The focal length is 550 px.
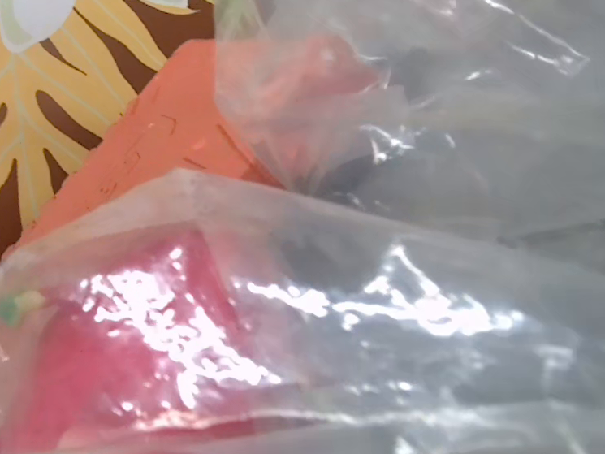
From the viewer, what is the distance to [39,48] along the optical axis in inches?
15.50

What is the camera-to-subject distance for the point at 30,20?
1.273 ft

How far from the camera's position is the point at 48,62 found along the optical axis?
0.399 metres

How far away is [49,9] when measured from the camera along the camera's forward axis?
397 mm
